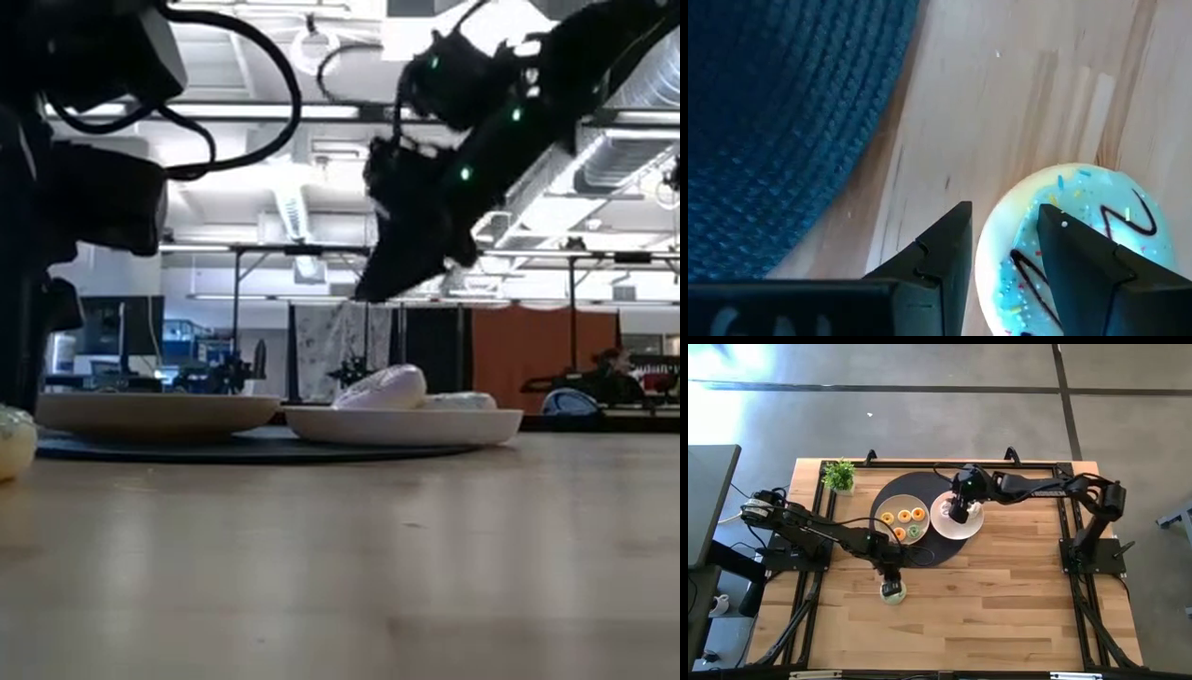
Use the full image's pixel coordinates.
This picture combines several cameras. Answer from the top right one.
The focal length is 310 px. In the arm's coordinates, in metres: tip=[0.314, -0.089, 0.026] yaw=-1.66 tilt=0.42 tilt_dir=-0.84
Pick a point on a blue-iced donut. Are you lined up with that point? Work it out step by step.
Blue-iced donut: pixel (1124, 203)
Spot straight below the gripper: (1011, 219)
Gap right in the picture: about 0.042 m
Gap up in the picture: about 0.005 m
Picture right, in the arm's axes = (cos(yaw), sin(yaw)) = (cos(-1.66), sin(-1.66)) = (-0.089, -0.996)
Picture up, in the arm's axes = (-sin(yaw), cos(yaw)) = (0.996, -0.089)
Move = gap right * picture right + gap up * picture up = 0.042 * (-0.089, -0.996) + 0.005 * (0.996, -0.089) = (0.001, -0.042) m
Goal = tip + move = (0.314, -0.089) + (0.001, -0.042) = (0.315, -0.131) m
Length of the move = sqrt(0.001^2 + (-0.042)^2) = 0.042 m
Lined up (within 0.02 m)? 0.042 >= 0.02, so no
